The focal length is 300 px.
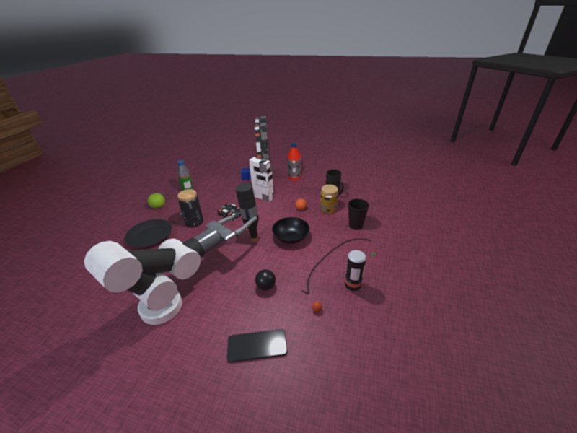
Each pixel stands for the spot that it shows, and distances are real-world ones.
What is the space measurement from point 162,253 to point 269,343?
1.268 ft

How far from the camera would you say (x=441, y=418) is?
66.0 cm

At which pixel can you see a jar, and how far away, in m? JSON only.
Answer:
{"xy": [329, 199], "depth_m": 1.248}

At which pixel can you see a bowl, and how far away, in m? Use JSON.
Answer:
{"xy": [291, 229], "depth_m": 1.204}

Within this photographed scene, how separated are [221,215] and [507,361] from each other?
106.5 cm

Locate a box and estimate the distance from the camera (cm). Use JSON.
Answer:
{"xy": [262, 178], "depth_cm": 133.4}

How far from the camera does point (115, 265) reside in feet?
2.282

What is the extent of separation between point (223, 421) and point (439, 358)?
21.57 inches

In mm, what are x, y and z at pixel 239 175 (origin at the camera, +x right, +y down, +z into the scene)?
(-265, -222, 1610)

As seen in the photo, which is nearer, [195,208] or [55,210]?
[195,208]

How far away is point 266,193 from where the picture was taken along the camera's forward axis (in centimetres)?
136.9

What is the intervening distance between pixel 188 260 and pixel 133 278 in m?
0.179

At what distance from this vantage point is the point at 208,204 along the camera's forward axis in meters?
1.384

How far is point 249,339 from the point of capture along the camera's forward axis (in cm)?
81.9

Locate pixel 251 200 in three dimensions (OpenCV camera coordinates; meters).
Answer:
(-0.129, -0.056, 1.041)

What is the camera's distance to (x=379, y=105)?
8.408 feet

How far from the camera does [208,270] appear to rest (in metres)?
1.046

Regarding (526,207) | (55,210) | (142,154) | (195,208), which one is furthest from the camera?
(142,154)

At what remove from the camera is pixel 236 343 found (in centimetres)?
81.1

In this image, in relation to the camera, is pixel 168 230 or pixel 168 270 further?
pixel 168 230
